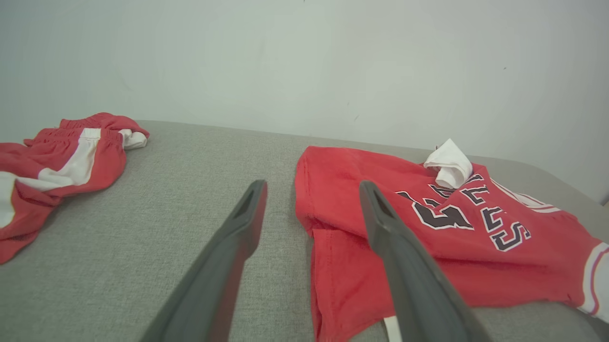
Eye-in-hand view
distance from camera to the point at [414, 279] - 2.5 inches.
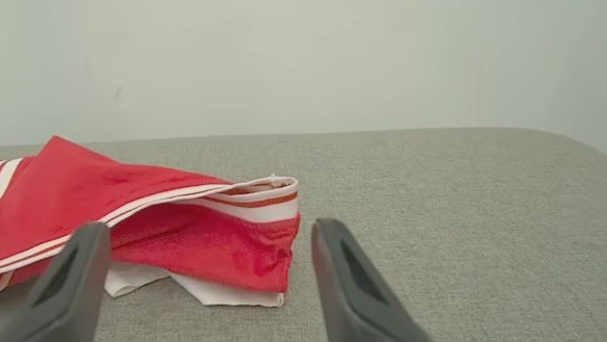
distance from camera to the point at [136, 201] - 9.8 inches.
